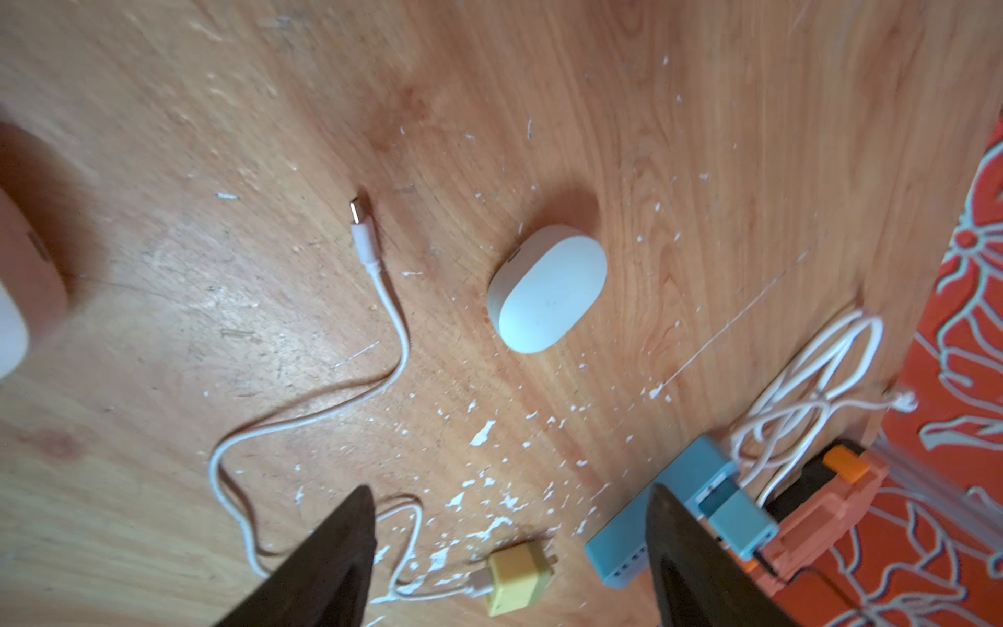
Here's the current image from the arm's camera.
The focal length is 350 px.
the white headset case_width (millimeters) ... 57
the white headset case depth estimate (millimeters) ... 153
